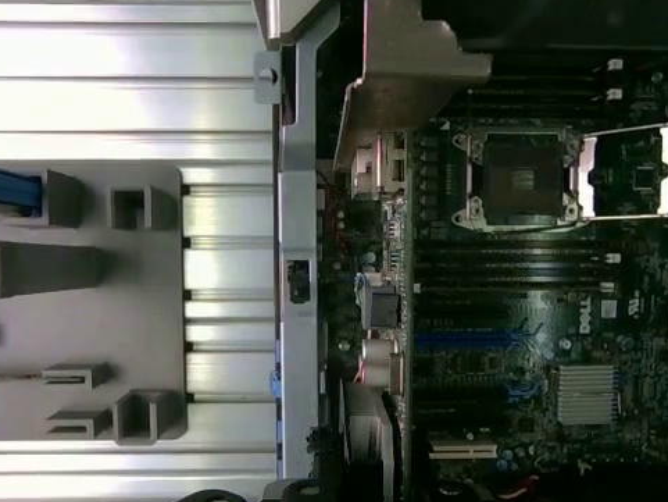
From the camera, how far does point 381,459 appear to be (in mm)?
127

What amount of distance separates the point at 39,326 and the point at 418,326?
0.938 feet

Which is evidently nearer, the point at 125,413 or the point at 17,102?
the point at 125,413

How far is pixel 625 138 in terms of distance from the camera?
0.402 m

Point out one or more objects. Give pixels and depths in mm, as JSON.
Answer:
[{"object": "tray", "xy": [104, 326], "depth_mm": 412}, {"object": "case", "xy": [296, 227], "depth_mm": 250}, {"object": "table", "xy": [78, 35], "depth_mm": 419}, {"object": "motherboard", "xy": [550, 326], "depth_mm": 402}]

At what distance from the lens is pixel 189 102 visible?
0.418 m

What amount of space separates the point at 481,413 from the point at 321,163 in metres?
0.217

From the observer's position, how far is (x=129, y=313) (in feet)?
1.354

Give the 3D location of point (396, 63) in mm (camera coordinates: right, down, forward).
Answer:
(12, -36, 108)

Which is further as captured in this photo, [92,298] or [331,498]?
[92,298]

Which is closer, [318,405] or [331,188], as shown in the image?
[318,405]

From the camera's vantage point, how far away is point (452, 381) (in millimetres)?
401

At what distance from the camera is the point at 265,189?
1.370 feet

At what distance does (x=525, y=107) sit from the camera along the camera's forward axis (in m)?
0.402

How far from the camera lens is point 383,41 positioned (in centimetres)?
10.9

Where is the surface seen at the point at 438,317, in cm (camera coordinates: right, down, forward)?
(7.7, 4.9, 40.0)

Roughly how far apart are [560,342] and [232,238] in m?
0.258

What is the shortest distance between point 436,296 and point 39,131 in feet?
1.059
